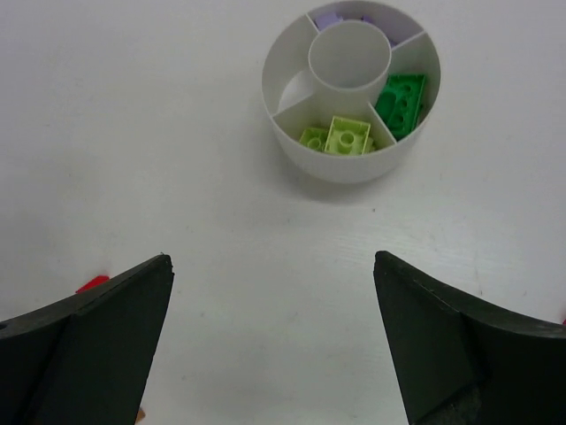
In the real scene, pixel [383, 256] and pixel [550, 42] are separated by 15.3 inches, point to point.
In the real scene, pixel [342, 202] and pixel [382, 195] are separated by 1.6 inches, point to point.
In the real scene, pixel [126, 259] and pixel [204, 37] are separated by 11.2 inches, point to point.
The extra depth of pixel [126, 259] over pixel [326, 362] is 2.1 inches.
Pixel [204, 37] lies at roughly 17.0 inches from the camera.
